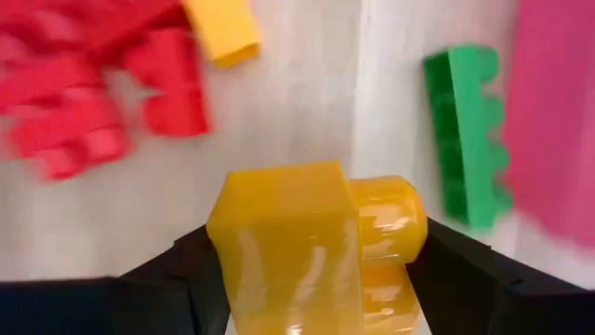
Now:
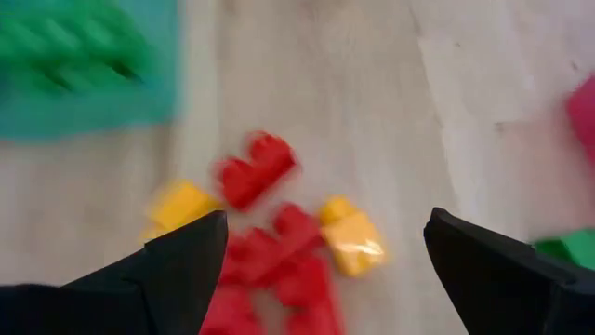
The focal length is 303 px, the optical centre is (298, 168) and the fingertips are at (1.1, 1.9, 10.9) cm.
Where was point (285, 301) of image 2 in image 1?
[135, 77]
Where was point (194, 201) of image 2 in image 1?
out of view
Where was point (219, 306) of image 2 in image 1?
[48, 72]
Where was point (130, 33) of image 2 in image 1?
out of view
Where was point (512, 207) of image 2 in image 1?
[418, 17]
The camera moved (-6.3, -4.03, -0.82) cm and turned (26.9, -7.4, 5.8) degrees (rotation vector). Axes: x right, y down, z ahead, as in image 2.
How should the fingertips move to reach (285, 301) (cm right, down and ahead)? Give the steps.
Same point in image 1: (135, 77)
Lens distortion: small
With the camera's turn undone = (135, 77) rotated by (-26.9, 7.4, -5.8) degrees = (184, 237)
Shift in x = 184 - 285 = -101 px
Pixels from centre = 184 - 298 = -114 px
Depth = (focal length × move right - pixels from centre × move ahead) / shift = (303 × (-6.3) - (-114) × (-0.82)) / (-101) = (-1908.9 - 93.48) / (-101) = -2002.38 / (-101) = 19.8 cm
Right of the camera = (x - centre x) × depth / focal length = (285 - 298) × 19.8 / 303 = -0.8 cm
Down from the camera = (y - centre y) × depth / focal length = (301 - 168) × 19.8 / 303 = 8.7 cm
Offset = (right, down, depth) - fingertips = (-0.8, 8.7, 19.8) - (1.1, 1.9, 10.9) = (-1.9, 6.8, 8.9) cm
Between the fingers? no
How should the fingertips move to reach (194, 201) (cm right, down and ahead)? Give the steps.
Same point in image 1: out of view, so can't triangulate
Depth ≈ 22.4 cm
Right of the camera = (x - centre x) × depth / focal length = (194 - 298) × 22.4 / 303 = -7.7 cm
Down from the camera = (y - centre y) × depth / focal length = (201 - 168) × 22.4 / 303 = 2.4 cm
Offset = (right, down, depth) - fingertips = (-7.7, 2.4, 22.4) - (1.1, 1.9, 10.9) = (-8.8, 0.5, 11.5) cm
Between the fingers? no
